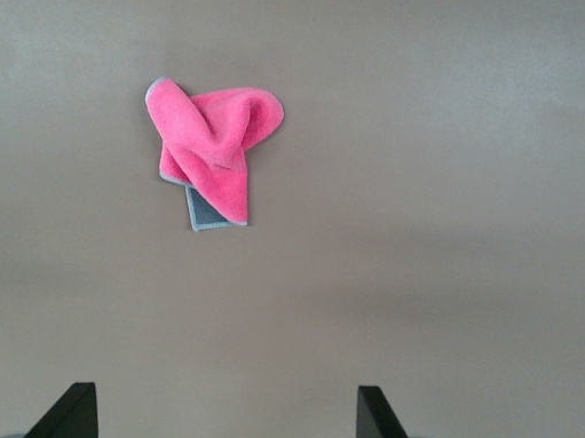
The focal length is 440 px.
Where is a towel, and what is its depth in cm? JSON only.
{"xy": [207, 129], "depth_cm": 49.1}
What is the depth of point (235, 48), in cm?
52.1
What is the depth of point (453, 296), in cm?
60.4
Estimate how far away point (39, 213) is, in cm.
56.3
